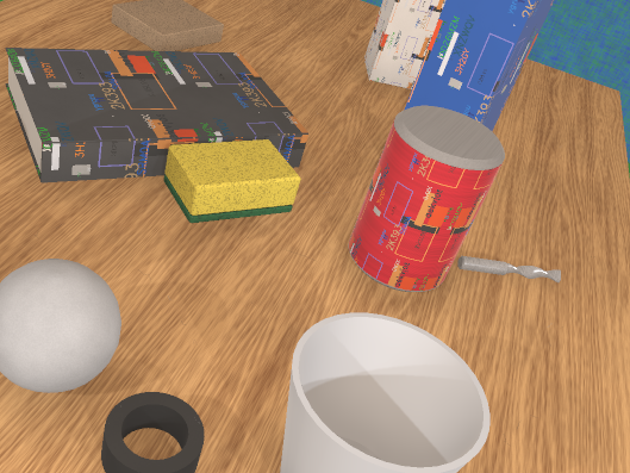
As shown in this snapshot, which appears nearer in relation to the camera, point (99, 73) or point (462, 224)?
point (462, 224)

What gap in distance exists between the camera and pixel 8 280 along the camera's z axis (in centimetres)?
33.2

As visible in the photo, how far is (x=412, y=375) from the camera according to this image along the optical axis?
1.176ft

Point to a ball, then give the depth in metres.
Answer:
(51, 325), 0.319 metres

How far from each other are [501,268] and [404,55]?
314 mm

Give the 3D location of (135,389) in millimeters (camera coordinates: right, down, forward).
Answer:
(-96, 81, 375)

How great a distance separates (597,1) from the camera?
248.3cm

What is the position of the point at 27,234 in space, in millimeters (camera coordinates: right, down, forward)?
(-184, -2, 448)

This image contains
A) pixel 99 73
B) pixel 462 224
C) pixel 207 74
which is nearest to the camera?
pixel 462 224

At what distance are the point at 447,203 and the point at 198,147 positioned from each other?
187mm

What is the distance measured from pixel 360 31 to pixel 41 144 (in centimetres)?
51.6

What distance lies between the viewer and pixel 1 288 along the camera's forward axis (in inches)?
13.02

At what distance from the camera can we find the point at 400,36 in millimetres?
759

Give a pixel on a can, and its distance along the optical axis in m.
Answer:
[424, 197], 0.456 m

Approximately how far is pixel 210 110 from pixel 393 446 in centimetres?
31.5

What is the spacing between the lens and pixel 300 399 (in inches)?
11.64

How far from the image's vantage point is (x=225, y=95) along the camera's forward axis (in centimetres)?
59.8

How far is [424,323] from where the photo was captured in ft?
1.588
